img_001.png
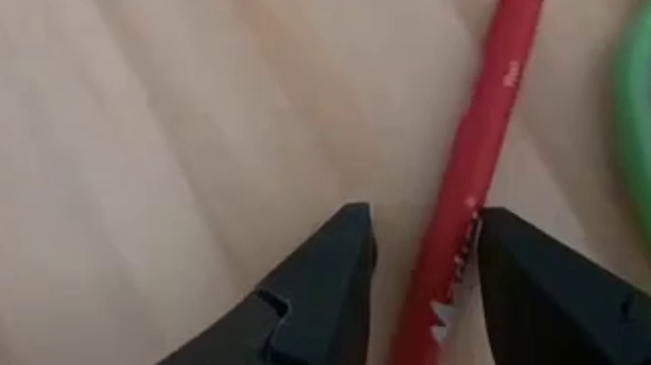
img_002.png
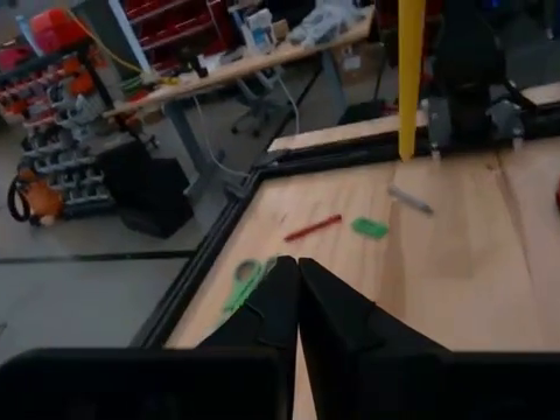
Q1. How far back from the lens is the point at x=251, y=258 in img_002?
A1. approximately 52 cm

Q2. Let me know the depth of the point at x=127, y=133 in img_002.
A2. approximately 238 cm

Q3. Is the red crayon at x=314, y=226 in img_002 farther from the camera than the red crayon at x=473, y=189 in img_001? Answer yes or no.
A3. yes

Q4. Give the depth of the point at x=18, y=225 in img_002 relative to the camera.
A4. approximately 356 cm

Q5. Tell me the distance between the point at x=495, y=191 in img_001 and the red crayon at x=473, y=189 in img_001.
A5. approximately 1 cm

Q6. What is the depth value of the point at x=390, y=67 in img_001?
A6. approximately 12 cm

